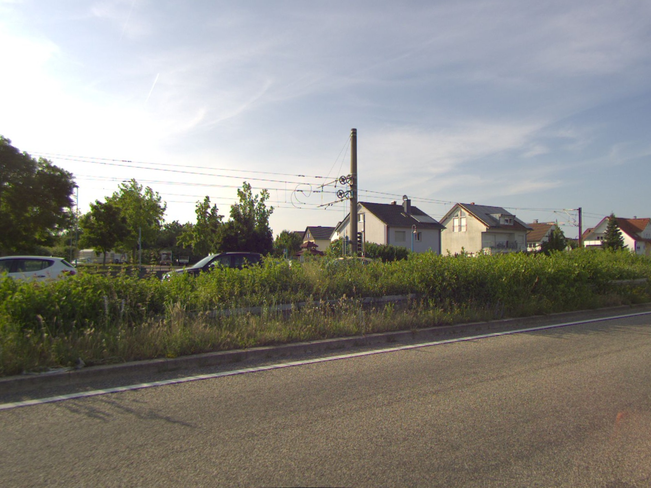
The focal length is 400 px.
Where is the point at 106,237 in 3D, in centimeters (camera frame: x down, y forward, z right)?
(-59, 3716, -2072)

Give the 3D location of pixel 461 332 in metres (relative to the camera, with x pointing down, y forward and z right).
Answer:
(1.49, 7.12, 2.37)

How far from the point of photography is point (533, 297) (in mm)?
9537

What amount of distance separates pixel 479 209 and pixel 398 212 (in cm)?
1819

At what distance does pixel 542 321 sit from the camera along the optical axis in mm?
8394

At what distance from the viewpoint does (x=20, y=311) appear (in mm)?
4746

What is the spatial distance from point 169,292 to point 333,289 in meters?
2.93

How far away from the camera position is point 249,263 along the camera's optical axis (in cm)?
871

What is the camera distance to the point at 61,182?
27.0m

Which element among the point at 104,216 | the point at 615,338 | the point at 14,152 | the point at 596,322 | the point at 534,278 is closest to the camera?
the point at 615,338

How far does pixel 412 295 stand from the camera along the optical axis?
821 centimetres

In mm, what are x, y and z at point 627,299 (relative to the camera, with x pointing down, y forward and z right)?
(1471, 11482, 8387)

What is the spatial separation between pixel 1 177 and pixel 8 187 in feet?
15.6

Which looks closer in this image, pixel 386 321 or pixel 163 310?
pixel 163 310

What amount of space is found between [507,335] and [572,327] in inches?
76.1

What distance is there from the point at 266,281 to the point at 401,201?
56.2 m

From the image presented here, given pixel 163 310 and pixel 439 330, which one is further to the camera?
pixel 439 330

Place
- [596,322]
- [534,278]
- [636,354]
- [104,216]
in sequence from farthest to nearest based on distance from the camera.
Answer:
[104,216] → [534,278] → [596,322] → [636,354]

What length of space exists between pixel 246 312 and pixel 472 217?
214 feet

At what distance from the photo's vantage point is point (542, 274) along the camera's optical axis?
996cm

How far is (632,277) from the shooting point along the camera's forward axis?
13.0m

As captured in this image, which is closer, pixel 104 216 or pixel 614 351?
pixel 614 351

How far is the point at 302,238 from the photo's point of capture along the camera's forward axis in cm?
7627
